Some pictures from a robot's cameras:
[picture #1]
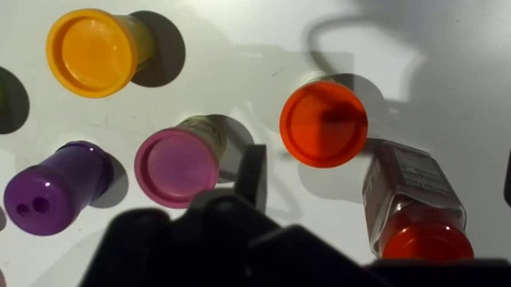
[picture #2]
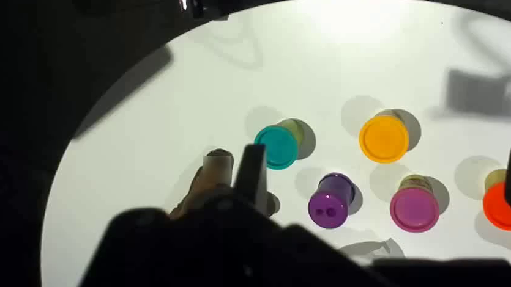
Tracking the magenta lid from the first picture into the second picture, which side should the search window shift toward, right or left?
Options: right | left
right
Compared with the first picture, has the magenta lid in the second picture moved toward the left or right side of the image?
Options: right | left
right
